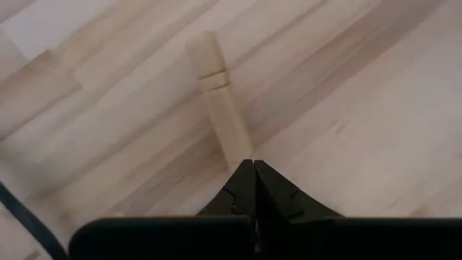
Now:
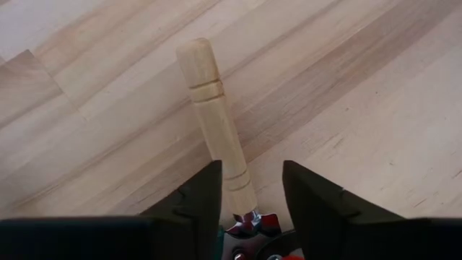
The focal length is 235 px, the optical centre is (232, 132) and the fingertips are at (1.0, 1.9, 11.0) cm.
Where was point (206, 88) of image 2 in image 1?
[214, 78]
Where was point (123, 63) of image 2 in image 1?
[135, 59]
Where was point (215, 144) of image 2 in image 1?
[224, 131]
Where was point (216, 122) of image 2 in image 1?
[224, 110]
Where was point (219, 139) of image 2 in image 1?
[228, 127]
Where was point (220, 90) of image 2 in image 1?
[227, 79]
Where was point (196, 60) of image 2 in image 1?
[204, 51]
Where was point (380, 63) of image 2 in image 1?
[378, 51]
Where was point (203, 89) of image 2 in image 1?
[212, 78]
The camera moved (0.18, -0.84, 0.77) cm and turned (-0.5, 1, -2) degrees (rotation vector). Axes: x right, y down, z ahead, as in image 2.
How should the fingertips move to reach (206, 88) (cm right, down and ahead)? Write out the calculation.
Match in image 1: (214, 78)
Lens distortion: small
Corrected for the turn = (214, 78) rotated by (0.5, -1, 2) degrees = (212, 75)
Shift in y = 75 - 88 = -13 px
Pixels from centre = 75 - 132 = -57 px
Depth = (focal length * move down - pixels from centre * move ahead) / shift = (235 * (-0.84) - (-57) * 0.77) / (-13) = (-197.4 - (-43.89)) / (-13) = -153.51 / (-13) = 11.8 cm
Right of the camera = (x - centre x) * depth / focal length = (206 - 232) * 11.8 / 235 = -1.3 cm
Down from the camera = (y - centre y) * depth / focal length = (88 - 132) * 11.8 / 235 = -2.2 cm
From the fingertips = (right, down, depth) - fingertips = (-1.3, -2.2, 11.8) - (1.0, 1.9, 11.0) = (-2.3, -4.1, 0.8) cm
Is that point where the fingertips would close? no
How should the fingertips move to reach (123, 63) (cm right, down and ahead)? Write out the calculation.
Match in image 1: (135, 59)
Lens distortion: small
Corrected for the turn = (135, 59) rotated by (0.5, -1, 2) degrees = (133, 53)
Shift in x = 133 - 123 = 10 px
Pixels from centre = 133 - 232 = -99 px
Depth = (focal length * move right - pixels from centre * move ahead) / shift = (235 * 0.18 - (-99) * 0.77) / 10 = (42.3 - (-76.23)) / 10 = 118.53 / 10 = 11.9 cm
Right of the camera = (x - centre x) * depth / focal length = (123 - 232) * 11.9 / 235 = -5.5 cm
Down from the camera = (y - centre y) * depth / focal length = (63 - 132) * 11.9 / 235 = -3.5 cm
From the fingertips = (right, down, depth) - fingertips = (-5.5, -3.5, 11.9) - (1.0, 1.9, 11.0) = (-6.5, -5.4, 0.9) cm
Is that point where the fingertips would close? no
